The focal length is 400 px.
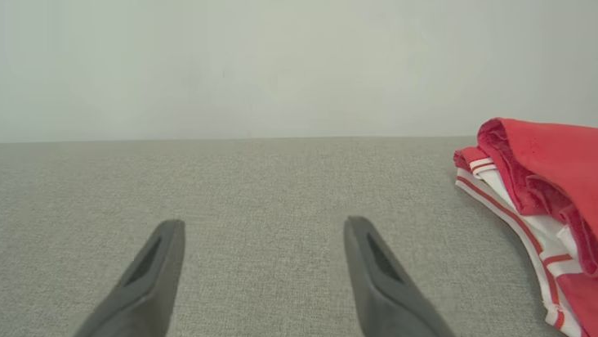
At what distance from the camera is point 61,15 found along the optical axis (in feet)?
1.82

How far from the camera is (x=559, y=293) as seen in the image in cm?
21.0

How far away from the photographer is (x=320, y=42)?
1.813ft

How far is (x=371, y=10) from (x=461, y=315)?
1.376 feet

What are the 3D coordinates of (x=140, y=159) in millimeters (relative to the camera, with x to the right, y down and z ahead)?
(-161, -9, 401)

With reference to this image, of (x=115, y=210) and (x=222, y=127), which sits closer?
(x=115, y=210)

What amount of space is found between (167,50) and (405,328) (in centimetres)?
56.6

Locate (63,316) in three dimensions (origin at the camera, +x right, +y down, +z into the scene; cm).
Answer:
(-13.7, 8.6, 21.7)

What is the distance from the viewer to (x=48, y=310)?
0.729 ft

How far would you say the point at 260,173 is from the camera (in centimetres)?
36.2

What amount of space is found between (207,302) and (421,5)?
45.6 centimetres

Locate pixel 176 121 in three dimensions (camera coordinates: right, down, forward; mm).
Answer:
(-186, -70, 608)

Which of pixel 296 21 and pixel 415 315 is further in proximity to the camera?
pixel 296 21

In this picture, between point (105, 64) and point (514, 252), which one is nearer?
point (514, 252)

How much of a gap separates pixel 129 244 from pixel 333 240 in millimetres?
143

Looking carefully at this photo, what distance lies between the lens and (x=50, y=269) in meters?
0.25

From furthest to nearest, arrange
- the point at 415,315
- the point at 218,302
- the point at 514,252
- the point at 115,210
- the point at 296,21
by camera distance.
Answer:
1. the point at 296,21
2. the point at 115,210
3. the point at 514,252
4. the point at 218,302
5. the point at 415,315

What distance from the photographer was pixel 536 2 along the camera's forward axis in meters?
0.52

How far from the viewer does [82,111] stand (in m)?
0.61

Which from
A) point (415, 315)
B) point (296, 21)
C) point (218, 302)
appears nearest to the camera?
point (415, 315)

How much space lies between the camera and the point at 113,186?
13.65 inches

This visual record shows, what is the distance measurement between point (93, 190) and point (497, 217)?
326mm

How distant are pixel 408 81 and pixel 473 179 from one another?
0.29m
